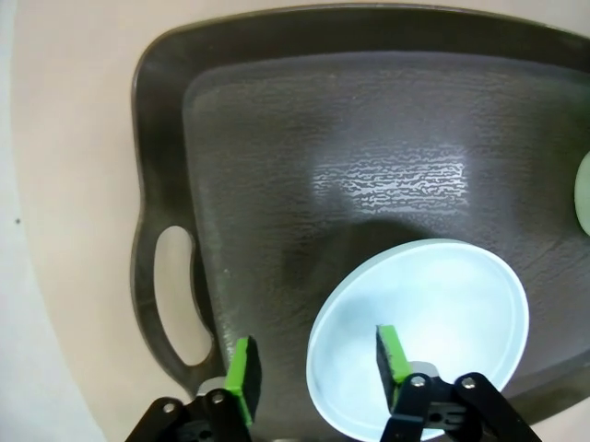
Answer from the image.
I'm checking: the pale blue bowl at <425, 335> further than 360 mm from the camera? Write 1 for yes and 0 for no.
0
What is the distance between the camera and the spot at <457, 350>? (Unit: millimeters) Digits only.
166
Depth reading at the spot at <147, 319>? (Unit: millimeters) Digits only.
188
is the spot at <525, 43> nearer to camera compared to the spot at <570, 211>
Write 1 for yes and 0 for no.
1
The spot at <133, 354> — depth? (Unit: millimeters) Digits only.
192
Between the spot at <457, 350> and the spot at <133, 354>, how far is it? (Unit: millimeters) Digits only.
200
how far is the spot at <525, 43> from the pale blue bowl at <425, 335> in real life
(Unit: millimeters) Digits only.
208
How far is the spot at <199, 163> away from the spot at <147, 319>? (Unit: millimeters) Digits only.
100
